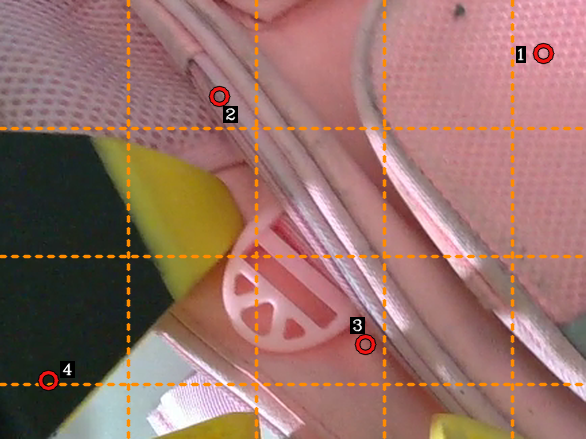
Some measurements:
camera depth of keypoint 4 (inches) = 3.5
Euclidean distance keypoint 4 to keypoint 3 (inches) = 2.6
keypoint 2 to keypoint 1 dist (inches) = 2.9
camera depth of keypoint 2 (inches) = 5.0
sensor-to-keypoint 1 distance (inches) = 4.5
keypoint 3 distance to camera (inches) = 4.8
